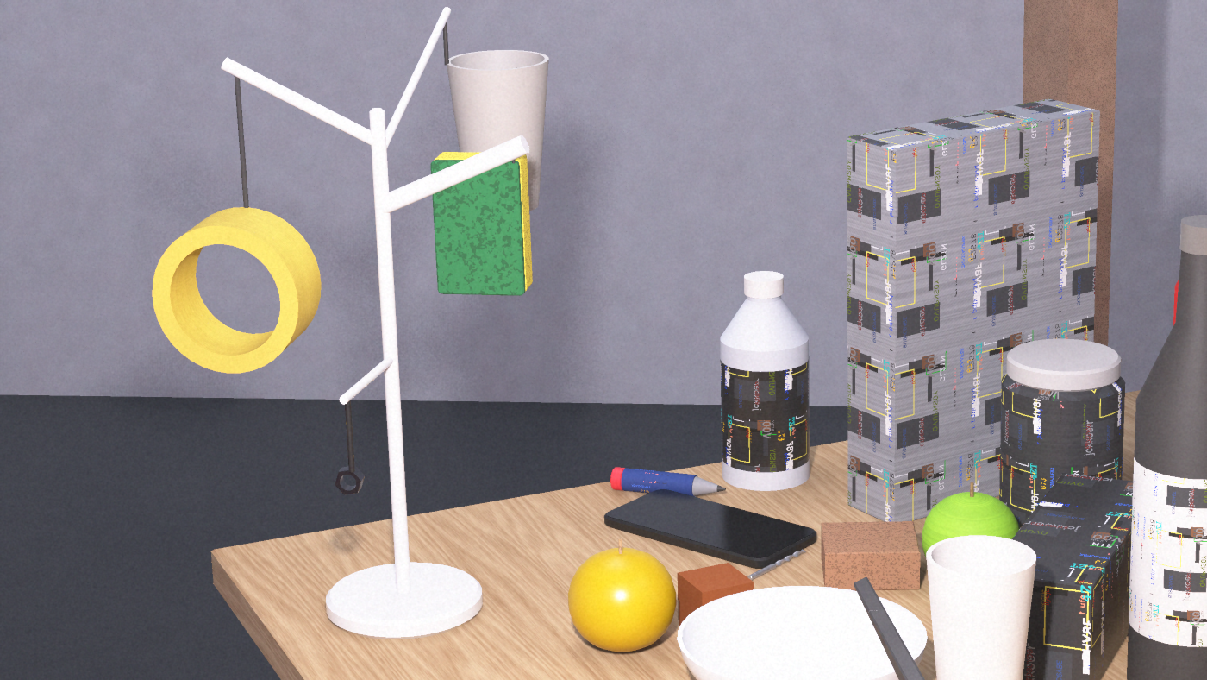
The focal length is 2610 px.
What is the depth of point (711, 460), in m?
4.345
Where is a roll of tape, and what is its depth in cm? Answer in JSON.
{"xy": [194, 317], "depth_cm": 174.5}
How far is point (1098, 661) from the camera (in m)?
1.653
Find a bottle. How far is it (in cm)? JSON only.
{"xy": [765, 391], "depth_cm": 197.9}
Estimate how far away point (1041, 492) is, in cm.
183.2
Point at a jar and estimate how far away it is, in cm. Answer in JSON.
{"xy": [1059, 418], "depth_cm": 181.2}
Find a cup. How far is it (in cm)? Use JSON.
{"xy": [501, 103], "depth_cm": 185.1}
